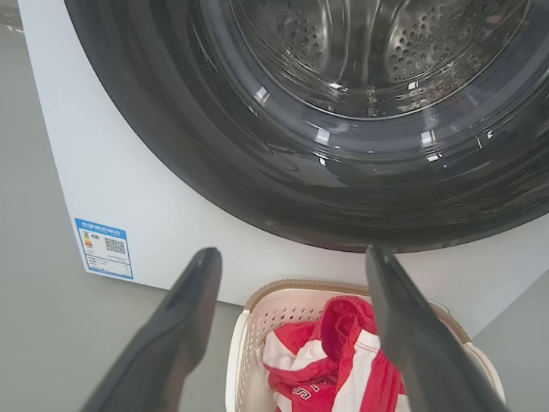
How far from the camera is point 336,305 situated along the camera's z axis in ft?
1.37

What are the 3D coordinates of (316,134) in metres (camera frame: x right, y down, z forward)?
(0.043, -0.071, 0.364)

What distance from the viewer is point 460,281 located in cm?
45.8

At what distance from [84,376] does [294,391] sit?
26.9 cm

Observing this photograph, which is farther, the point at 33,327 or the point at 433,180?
the point at 33,327

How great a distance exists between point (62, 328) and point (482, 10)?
0.61m

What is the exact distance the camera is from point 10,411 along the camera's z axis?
43.6cm

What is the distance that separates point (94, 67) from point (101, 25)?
4.0 centimetres

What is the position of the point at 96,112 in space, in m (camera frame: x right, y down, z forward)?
(-0.178, -0.094, 0.375)

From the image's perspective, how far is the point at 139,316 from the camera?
1.788ft

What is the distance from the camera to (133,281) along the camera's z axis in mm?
578

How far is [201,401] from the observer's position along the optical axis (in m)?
0.48

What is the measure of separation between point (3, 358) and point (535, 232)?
2.158 feet

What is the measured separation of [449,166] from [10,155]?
2.570ft

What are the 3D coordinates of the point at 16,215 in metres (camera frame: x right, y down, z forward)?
(-0.439, 0.016, 0.640)

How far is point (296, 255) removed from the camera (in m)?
0.47

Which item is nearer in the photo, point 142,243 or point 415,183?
point 415,183

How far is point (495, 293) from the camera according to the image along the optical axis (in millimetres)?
464

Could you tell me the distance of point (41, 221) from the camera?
63.9 cm

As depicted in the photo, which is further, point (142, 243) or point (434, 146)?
point (142, 243)

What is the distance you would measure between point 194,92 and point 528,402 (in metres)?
0.64
